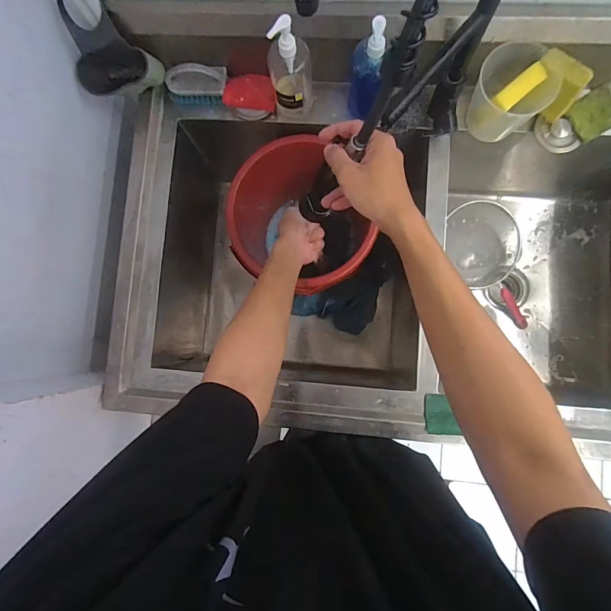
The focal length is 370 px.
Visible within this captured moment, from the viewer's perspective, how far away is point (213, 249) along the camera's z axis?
100.7 cm

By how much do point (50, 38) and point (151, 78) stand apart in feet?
0.52

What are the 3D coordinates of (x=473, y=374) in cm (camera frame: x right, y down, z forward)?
(15.3, 6.3, 33.9)

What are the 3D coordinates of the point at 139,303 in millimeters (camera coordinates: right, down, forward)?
(-320, -5, 716)

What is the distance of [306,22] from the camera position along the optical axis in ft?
2.09

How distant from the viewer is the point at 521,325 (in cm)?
94.8

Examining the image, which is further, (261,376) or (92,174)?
(92,174)

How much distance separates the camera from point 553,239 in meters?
0.98

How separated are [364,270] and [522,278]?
1.361 ft

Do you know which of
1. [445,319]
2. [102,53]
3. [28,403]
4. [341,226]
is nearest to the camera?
[445,319]

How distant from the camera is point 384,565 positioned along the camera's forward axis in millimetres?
303

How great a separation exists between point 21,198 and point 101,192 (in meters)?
0.19

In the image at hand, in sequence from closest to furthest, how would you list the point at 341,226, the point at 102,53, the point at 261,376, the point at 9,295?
the point at 261,376
the point at 9,295
the point at 102,53
the point at 341,226

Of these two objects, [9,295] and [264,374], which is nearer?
[264,374]

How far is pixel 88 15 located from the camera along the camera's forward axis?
24.28 inches

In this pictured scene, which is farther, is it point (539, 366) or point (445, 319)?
point (539, 366)

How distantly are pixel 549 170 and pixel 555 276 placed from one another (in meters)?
0.27

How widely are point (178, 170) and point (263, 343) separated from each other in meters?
0.48

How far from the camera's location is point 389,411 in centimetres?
67.6

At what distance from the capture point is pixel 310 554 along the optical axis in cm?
31.1

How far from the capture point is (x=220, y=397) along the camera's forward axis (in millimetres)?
380

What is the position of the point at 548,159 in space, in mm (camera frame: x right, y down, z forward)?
(588, -354, 903)

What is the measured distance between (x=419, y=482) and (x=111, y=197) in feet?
2.69
